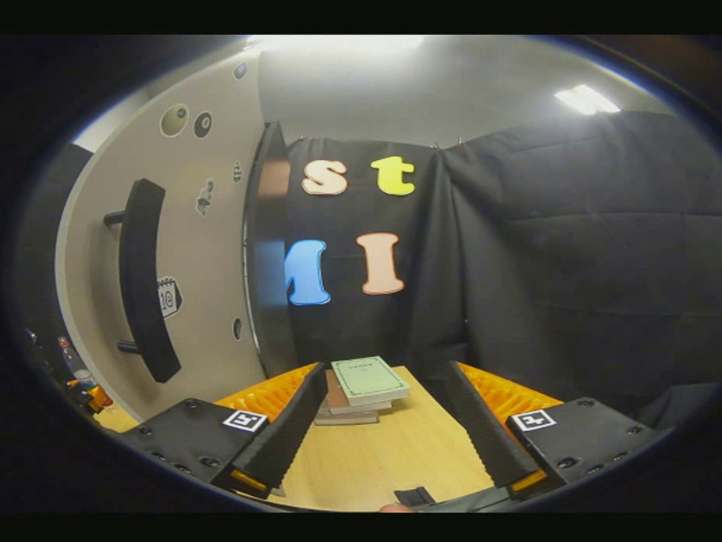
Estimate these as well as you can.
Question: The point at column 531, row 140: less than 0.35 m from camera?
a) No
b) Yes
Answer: a)

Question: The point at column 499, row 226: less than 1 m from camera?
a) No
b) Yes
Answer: b)

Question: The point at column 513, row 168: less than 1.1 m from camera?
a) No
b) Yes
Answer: b)

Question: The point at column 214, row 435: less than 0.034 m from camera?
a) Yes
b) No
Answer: b)

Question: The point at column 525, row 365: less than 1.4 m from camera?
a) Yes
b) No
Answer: a)

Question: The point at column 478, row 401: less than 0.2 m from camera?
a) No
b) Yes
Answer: b)

